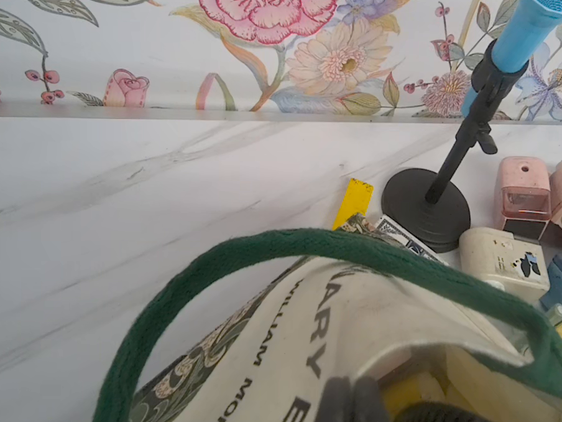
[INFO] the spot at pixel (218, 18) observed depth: 47.3 cm
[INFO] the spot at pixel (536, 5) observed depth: 26.8 cm
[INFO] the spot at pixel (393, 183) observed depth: 48.9 cm
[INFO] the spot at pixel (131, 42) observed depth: 49.1 cm
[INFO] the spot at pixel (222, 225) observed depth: 45.3 cm
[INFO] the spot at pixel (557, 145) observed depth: 60.1 cm
